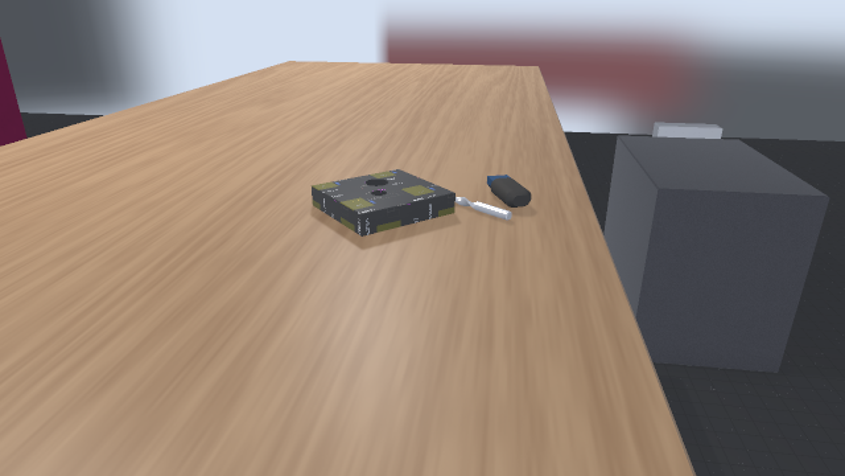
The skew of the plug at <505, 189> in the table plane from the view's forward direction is 14°.
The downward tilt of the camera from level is 23°.
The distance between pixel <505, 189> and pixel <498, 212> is 0.04 meters.
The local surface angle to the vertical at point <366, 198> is 88°.
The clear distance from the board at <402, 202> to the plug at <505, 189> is 0.04 meters.
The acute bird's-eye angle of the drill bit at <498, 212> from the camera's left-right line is 45°.
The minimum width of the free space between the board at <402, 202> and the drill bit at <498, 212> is 0.01 meters.
